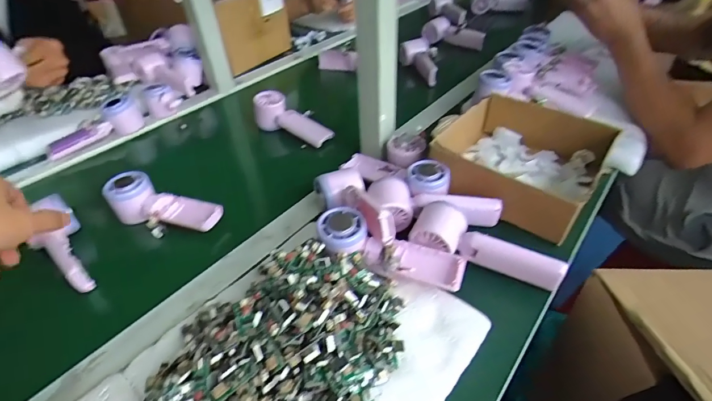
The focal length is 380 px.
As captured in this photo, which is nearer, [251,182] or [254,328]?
[254,328]

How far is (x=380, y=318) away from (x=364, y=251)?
0.080 m

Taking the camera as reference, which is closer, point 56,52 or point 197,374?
point 197,374

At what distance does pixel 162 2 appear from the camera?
2.967ft

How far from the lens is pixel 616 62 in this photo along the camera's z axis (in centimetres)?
69.1

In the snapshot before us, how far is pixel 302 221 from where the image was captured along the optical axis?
496 mm

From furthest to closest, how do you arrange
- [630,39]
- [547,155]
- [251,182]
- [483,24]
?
[483,24] > [251,182] > [630,39] > [547,155]

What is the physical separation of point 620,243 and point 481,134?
45.4 cm

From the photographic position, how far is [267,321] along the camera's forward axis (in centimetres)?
33.3

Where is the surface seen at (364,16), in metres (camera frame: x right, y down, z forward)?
(0.011, -0.233, 0.478)

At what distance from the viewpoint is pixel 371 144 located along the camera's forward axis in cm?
59.0

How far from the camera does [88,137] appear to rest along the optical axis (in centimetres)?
67.6

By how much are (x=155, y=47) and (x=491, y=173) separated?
0.741m

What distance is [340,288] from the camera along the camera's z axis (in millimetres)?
362

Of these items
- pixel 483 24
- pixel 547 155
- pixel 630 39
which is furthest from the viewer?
pixel 483 24

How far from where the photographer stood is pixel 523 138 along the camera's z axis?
23.98 inches

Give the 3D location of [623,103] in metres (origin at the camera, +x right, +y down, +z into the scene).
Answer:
(0.504, -0.183, 0.711)

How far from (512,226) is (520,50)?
0.400m

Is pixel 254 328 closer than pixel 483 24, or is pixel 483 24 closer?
pixel 254 328

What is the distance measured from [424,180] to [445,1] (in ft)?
2.689

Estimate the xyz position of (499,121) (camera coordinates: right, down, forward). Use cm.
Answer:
(23.7, -13.1, 62.5)

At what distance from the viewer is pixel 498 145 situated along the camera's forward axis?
1.993ft

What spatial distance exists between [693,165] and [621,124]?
200mm
